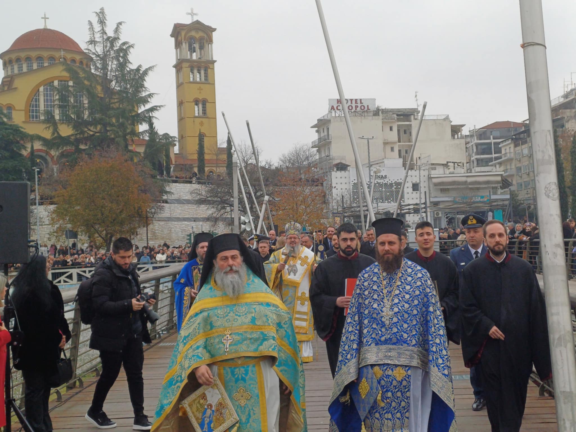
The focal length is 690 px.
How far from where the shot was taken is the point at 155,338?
12.6m

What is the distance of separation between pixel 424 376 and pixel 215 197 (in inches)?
2201

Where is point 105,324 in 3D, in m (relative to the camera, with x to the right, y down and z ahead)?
(-1.75, 1.04, 6.57)

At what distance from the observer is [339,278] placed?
6562mm

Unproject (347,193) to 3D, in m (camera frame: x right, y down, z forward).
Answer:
(5.78, -2.18, 66.94)

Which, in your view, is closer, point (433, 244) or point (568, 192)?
point (433, 244)

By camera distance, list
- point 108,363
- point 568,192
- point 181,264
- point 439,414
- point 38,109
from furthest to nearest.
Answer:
point 38,109 > point 568,192 > point 181,264 > point 108,363 > point 439,414

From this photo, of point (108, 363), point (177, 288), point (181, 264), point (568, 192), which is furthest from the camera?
point (568, 192)

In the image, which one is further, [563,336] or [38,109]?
[38,109]

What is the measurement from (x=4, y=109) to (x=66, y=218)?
35719 millimetres

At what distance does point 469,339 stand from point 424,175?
66191mm

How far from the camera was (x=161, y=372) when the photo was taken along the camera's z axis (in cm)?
947

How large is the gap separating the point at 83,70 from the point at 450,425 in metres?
53.8

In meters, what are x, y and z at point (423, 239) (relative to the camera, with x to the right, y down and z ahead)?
(1.39, 0.24, 7.01)

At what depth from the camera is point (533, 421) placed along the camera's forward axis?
6328 mm

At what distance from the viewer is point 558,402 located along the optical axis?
3.50 m

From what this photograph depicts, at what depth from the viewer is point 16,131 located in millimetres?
61281

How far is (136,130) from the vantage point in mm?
57000

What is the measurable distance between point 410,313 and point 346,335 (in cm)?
50

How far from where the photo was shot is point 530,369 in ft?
18.1

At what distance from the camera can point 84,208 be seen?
44.5m

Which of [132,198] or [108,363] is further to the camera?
[132,198]

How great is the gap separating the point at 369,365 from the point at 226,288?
3.84 ft
